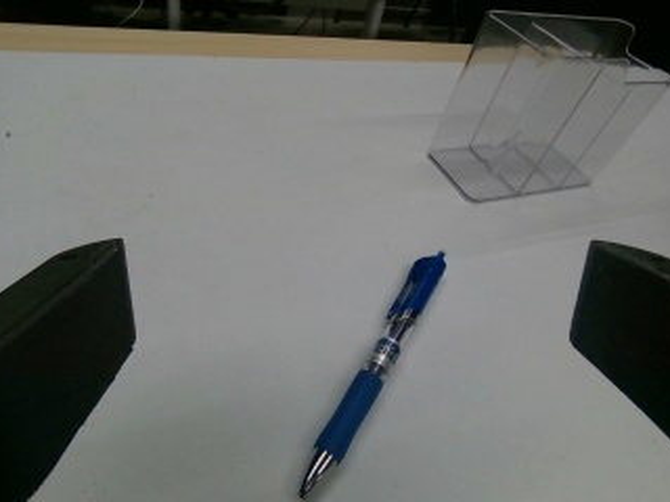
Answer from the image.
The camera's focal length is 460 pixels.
Input: Tell which is farther away: the spot at pixel <488, 53> or the spot at pixel <480, 444>.
Output: the spot at pixel <488, 53>
Input: Tell which is farther away: the spot at pixel <354, 97> or the spot at pixel <147, 341>.
Output: the spot at pixel <354, 97>
Input: Tell which is farther away: the spot at pixel <386, 124> or the spot at pixel <342, 51>.
Output: the spot at pixel <342, 51>
Input: Find the depth of the spot at pixel <367, 385>.
Output: 7.3 inches
